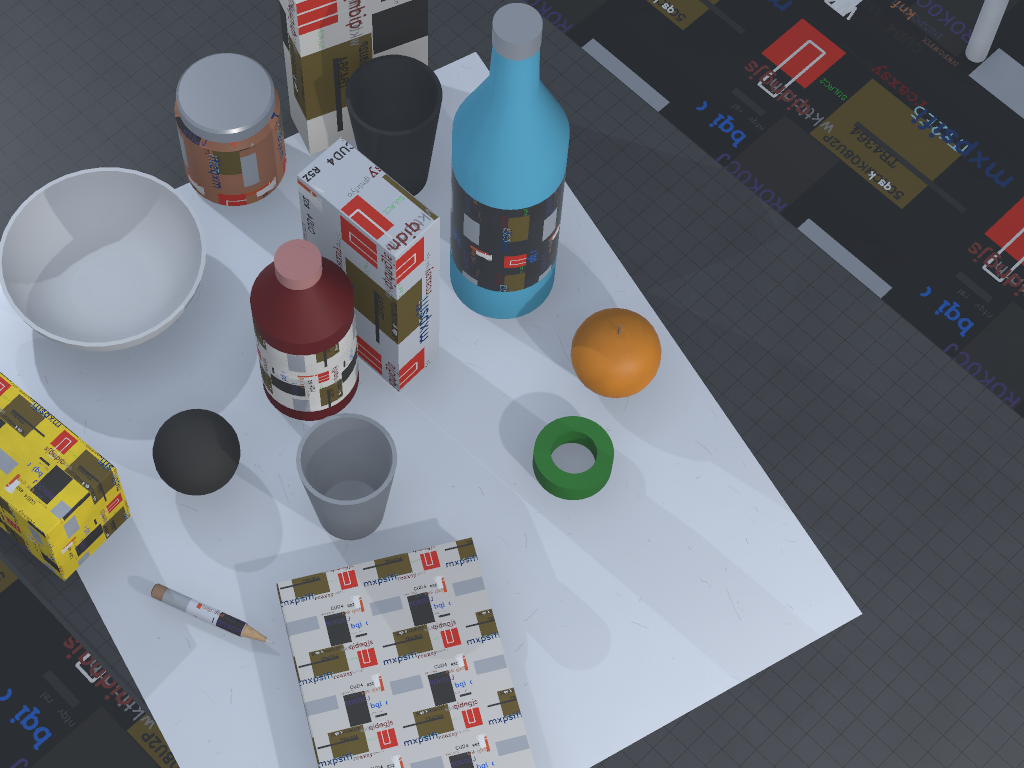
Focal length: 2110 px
The depth of the bottle @ <508, 176> is 4.4 ft.
Between the bottle @ <508, 176> and the jar @ <230, 129>, the distance is 0.8 ft.
Depth-wise, the spot at pixel <104, 679> exceeds the jar @ <230, 129> by 2.8 ft.
Of the spot at pixel <10, 585> and the spot at pixel <166, 522>, the one with the larger depth is the spot at pixel <10, 585>.
